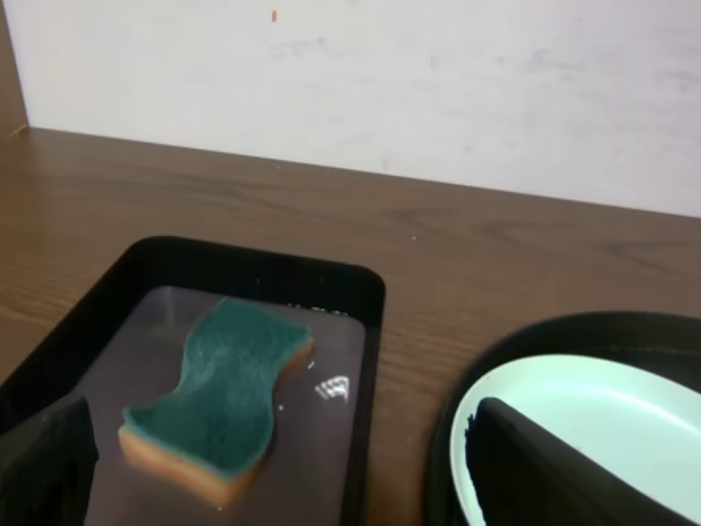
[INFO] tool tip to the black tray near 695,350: 383 millimeters.
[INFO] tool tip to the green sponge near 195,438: 171 millimeters.
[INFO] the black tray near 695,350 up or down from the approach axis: Down.
